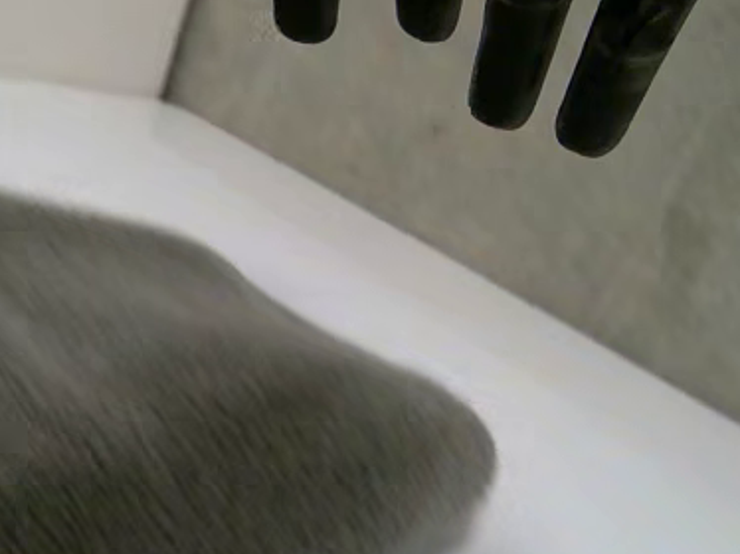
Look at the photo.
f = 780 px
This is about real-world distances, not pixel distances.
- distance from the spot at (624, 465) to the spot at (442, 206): 0.35m
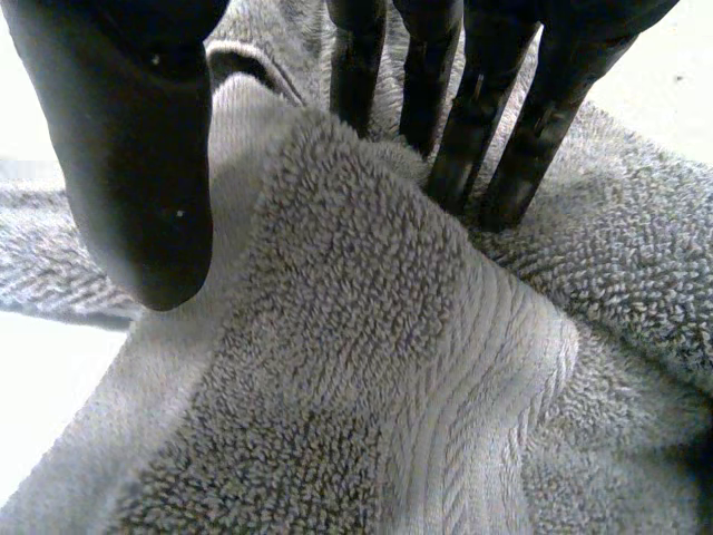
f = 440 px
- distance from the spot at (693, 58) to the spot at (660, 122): 0.08m
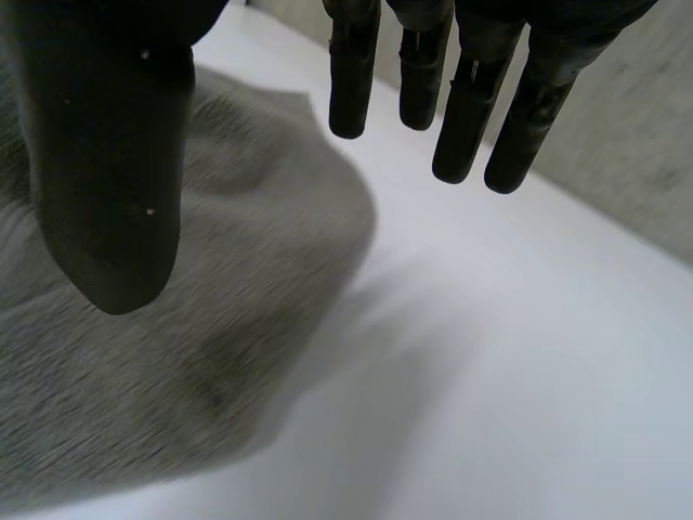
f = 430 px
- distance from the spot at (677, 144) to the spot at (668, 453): 0.38m
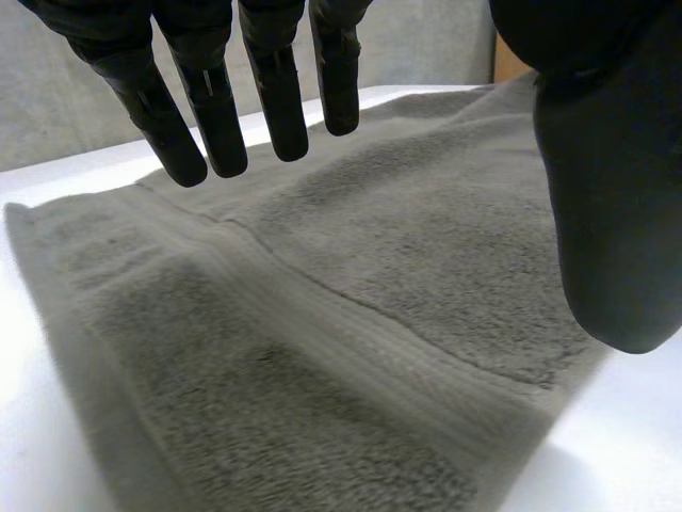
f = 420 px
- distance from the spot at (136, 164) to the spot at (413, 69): 0.82m
